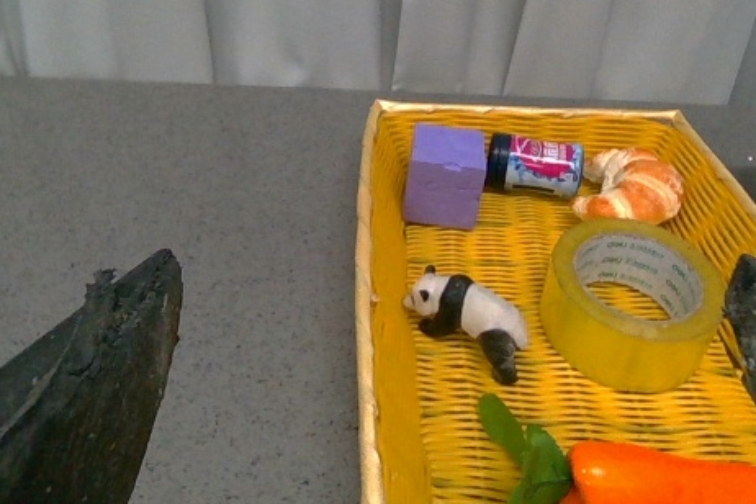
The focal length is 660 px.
The gripper is lined up with the tape once it moves 13.2 cm to the right and 23.2 cm down.
In the pointing direction, the distance still to close between the jaws and the basket at (434, 477) is 13.8 cm.
Seen from the wrist camera, the basket at (434, 477) sits off the gripper axis vertically, at 25.8 cm down.
The fingertips would come level with the tape after a forward move of 20.2 cm.
